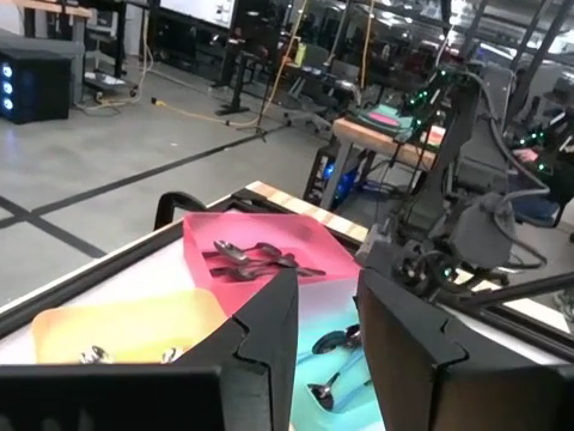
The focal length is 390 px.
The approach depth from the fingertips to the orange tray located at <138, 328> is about 27 cm.
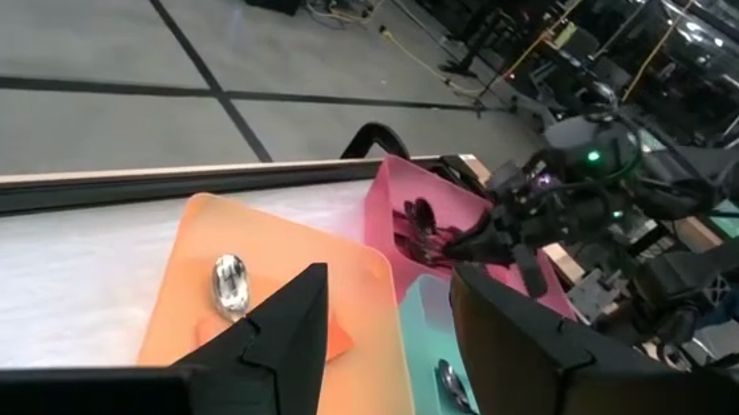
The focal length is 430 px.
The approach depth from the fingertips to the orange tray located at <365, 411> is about 17 cm.
